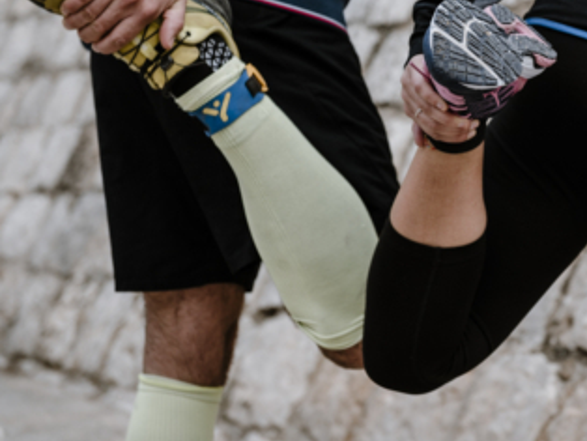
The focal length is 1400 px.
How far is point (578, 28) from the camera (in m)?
1.410
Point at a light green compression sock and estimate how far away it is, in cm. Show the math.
Position in the image: (298, 215)
Edge pixels: (223, 66), (357, 339)
Size in the image = sqrt((357 - 223)^2 + (339 - 66)^2) = 304 px
Real size: about 35.5 cm
Distance = focal length * real size / size in the image = 1400 * 35.5 / 304 = 163.5 cm
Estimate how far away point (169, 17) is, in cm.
151.8
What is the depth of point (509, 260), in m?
1.490
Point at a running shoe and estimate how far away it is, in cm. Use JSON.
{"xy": [146, 45], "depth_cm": 152.9}
